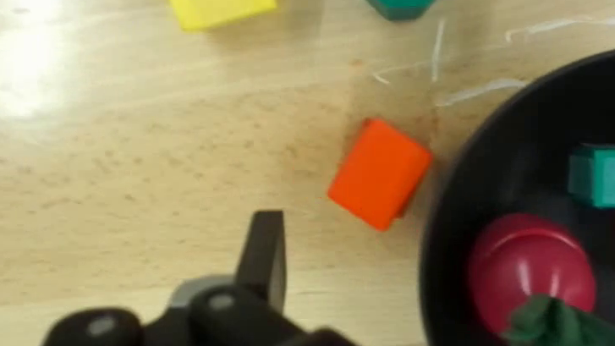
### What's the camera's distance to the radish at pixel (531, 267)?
9.1 in

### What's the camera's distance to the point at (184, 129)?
11.7 in

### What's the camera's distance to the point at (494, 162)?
10.3 in

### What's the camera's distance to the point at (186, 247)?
12.0 in

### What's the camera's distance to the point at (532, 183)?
11.0 in

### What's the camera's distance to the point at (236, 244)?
11.9 in

